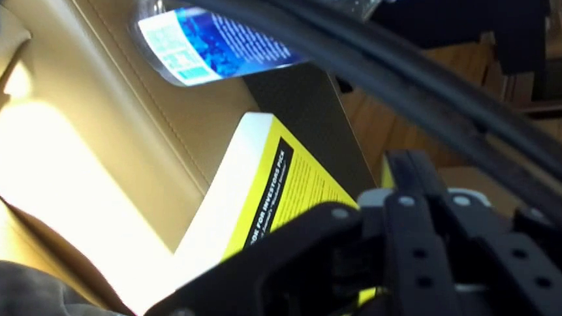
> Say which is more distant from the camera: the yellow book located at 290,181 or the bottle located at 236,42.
The yellow book
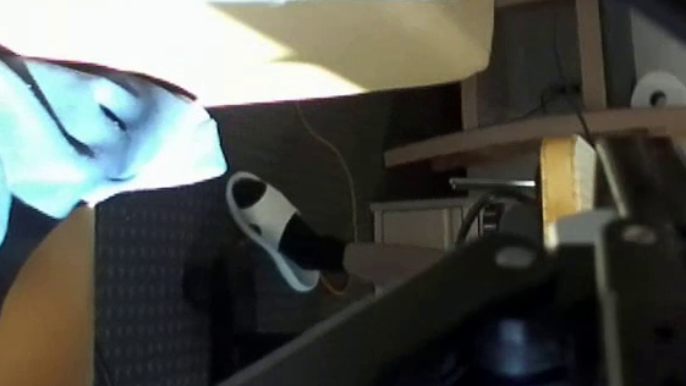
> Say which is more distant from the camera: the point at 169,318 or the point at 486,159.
The point at 486,159
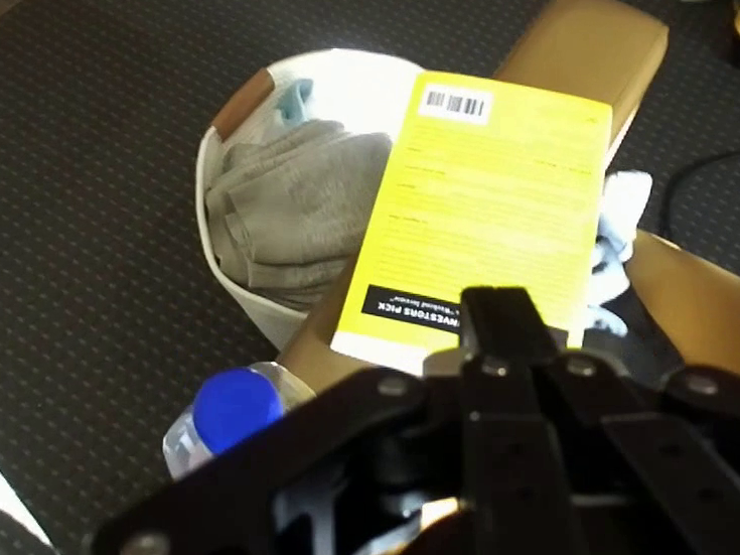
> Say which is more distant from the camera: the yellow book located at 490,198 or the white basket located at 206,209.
The white basket
